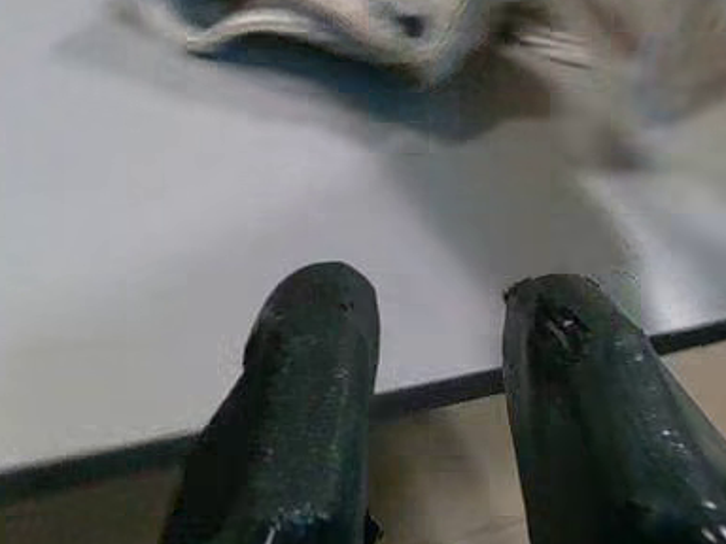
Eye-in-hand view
The distance between the lens and point x=278, y=405 is 6.7 centimetres.
Seen from the camera, point x=545, y=165 lies at a depth of 37.4 centimetres.
Along the camera's viewing axis, point x=328, y=101 is 36.6 centimetres out.
